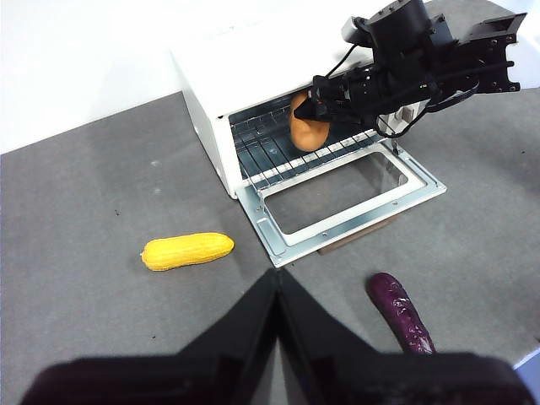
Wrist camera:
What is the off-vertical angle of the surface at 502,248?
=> roughly 90°
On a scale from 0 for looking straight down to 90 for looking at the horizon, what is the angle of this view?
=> roughly 38°
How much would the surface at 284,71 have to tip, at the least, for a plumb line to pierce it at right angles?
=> roughly 1°
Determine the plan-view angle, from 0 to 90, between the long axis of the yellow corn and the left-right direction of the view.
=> roughly 8°
